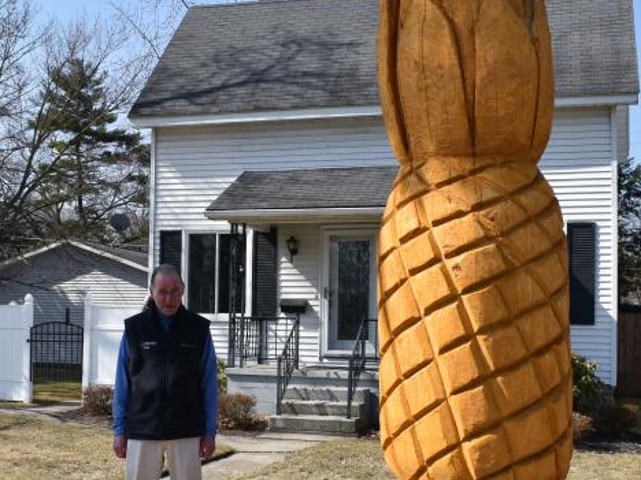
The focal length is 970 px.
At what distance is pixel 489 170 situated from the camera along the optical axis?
3.69m

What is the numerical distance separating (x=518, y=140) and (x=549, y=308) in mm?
631

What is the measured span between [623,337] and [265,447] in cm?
1217

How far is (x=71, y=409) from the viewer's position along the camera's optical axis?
48.7 ft

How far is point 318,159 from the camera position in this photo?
16445mm

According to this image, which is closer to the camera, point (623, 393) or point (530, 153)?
point (530, 153)

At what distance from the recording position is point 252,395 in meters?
13.7

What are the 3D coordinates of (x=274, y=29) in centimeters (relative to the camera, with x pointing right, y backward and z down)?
(-92, -1920, -410)

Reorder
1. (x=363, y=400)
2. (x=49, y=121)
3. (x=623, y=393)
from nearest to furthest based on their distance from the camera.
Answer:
(x=363, y=400)
(x=623, y=393)
(x=49, y=121)

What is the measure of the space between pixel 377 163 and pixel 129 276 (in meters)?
17.8

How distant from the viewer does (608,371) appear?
49.4ft

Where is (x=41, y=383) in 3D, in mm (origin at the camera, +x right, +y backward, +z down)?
(-6501, -22031, 3350)

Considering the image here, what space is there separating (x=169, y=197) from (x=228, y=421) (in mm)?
5211

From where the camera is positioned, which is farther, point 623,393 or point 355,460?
point 623,393

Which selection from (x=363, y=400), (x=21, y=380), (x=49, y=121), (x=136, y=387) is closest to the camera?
(x=136, y=387)

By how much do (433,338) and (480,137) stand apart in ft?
2.50

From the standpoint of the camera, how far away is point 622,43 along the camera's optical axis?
16.0m

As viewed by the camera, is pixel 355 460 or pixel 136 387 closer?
pixel 136 387

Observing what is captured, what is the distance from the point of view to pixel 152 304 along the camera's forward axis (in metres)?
5.14

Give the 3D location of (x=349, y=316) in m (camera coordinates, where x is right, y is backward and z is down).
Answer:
(0.46, -15.74, 1.24)

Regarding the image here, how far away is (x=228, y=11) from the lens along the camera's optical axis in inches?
794

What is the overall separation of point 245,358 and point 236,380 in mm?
1452

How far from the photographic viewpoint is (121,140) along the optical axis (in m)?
34.2
